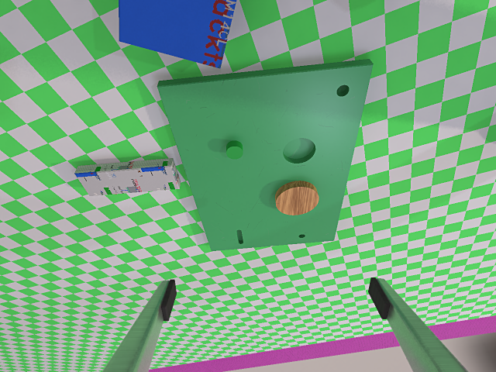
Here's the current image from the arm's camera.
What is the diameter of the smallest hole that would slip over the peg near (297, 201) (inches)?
1.5 inches
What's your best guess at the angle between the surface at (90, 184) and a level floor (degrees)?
0 deg
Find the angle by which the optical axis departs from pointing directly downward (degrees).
46 deg
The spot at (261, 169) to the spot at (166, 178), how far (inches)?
3.1 inches
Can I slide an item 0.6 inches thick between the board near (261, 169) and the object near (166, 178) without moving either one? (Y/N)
N
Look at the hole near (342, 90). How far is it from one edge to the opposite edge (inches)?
0.3 inches
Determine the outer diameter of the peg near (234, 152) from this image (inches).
0.5 inches
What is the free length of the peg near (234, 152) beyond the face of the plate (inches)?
0.3 inches
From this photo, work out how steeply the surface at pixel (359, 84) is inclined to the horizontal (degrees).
0 deg
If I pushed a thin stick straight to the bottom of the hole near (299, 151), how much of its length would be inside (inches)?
0.2 inches
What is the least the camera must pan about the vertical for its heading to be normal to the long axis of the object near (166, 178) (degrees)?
4 deg
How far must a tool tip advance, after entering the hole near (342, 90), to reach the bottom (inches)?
0.2 inches
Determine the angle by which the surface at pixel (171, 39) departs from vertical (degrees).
90 deg
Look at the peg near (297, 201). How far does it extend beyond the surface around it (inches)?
0.3 inches
